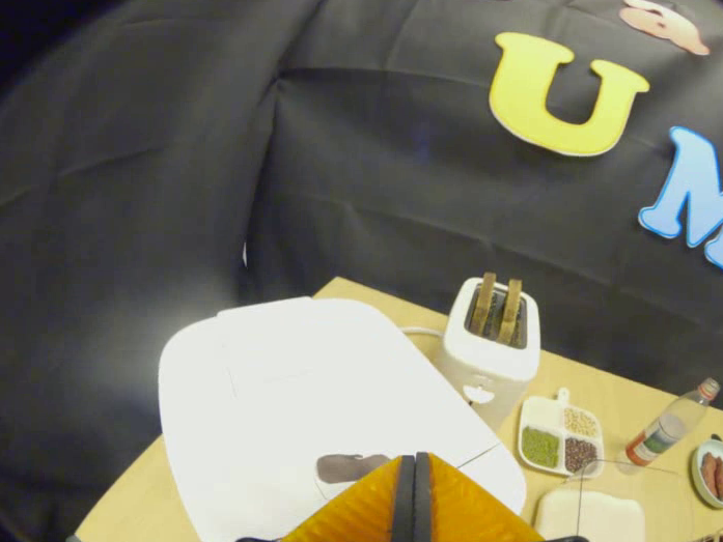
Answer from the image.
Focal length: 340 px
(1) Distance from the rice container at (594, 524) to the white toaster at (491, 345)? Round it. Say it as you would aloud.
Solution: thirty-seven centimetres
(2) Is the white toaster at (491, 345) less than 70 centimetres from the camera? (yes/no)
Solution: yes
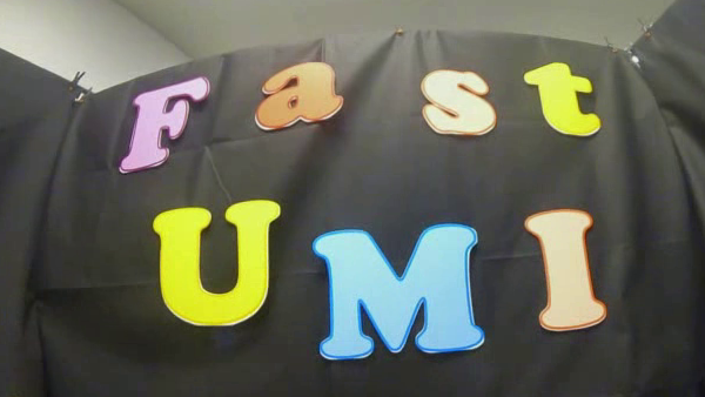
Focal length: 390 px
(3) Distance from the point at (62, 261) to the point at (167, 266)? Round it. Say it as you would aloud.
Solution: thirty-three centimetres
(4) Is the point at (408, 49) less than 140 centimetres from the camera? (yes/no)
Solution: yes
